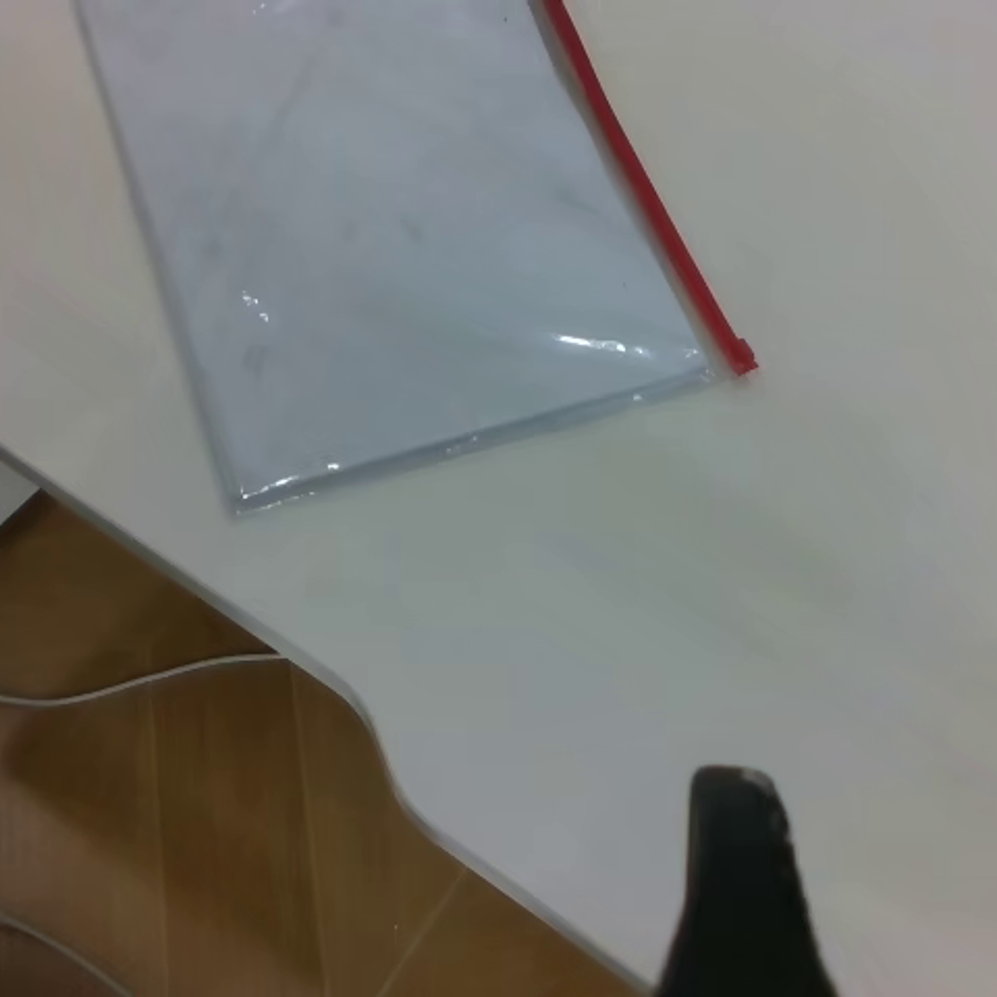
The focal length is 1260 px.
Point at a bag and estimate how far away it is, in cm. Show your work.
Location: (387, 231)
Endpoints: (154, 263), (618, 124)
Size in pixels = sqrt((618 - 154)^2 + (263 - 124)^2) = 484 px
True size ≈ 23.1 cm
Depth = focal length * true size / size in pixels = 1260 * 23.1 / 484 = 60.1 cm
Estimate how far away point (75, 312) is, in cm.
54.7
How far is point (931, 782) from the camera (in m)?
0.483
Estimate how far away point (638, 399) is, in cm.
55.2
